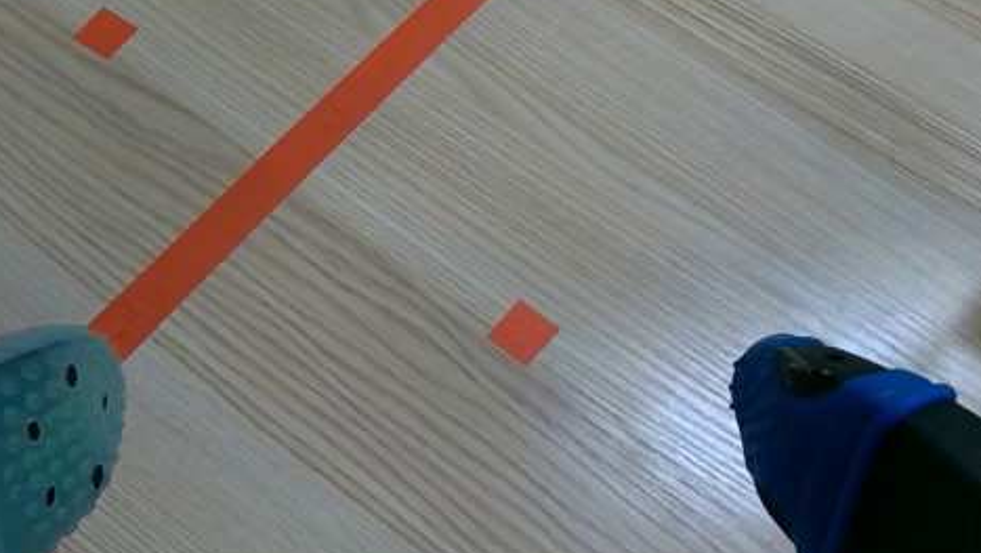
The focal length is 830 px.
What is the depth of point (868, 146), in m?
0.36
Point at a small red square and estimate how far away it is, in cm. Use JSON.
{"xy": [522, 335], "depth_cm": 31.6}
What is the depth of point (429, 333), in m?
0.31
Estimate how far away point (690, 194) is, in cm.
34.7
